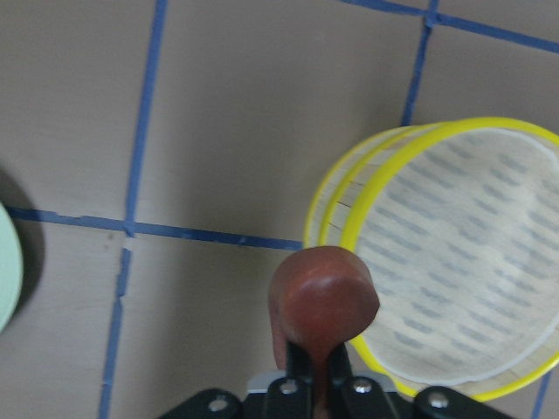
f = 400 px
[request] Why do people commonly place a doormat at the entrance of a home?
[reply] A doormat allows people to wipe dirt and moisture from their shoes before entering.
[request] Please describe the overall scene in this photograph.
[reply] The photograph looks down on a greyish surface divided by blue lines. Several round, pale items with yellow rims overlap on the right, and part of a pale green round object appears at the left edge. A reddish-brown object is near the black gripper at the bottom.
[request] Looking at this photo, what's the depth of pixel x=479, y=228 in millimetres?
[reply] 333
[request] Of pixel x=352, y=117 and the point seen at x=323, y=302, which is a longer way from the camera?
[reply] pixel x=352, y=117
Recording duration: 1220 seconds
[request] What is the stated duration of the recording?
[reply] The stated duration of the recording is 1220 seconds.
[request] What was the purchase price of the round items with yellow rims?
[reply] The photo cannot show that.
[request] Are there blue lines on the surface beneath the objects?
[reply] Yes, blue lines cross the surface.
